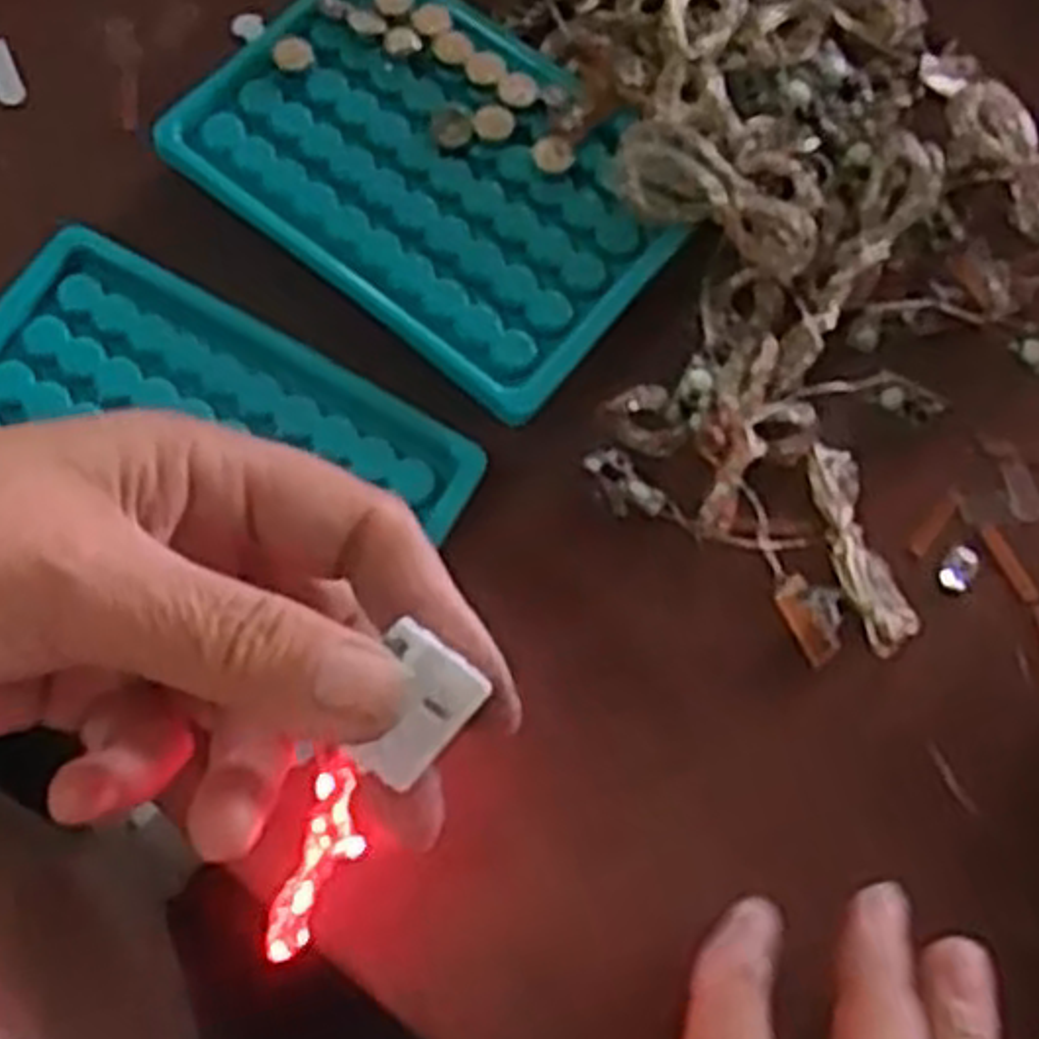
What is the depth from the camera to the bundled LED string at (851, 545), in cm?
35.5
